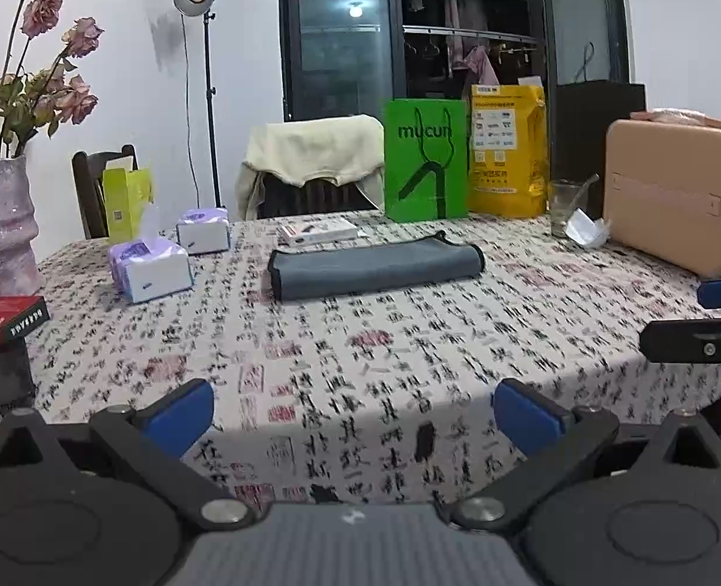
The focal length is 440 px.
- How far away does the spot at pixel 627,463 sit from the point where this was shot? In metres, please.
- Approx. 0.081 metres.
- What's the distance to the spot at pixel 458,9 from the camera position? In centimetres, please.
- Approx. 300.2 centimetres.
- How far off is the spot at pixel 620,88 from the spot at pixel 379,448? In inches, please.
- Approx. 32.1 inches.
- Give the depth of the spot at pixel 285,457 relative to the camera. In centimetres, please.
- Approx. 33.2 centimetres.
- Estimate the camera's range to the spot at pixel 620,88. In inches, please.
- Approx. 27.6 inches.
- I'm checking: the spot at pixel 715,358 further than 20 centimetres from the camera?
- Nope.
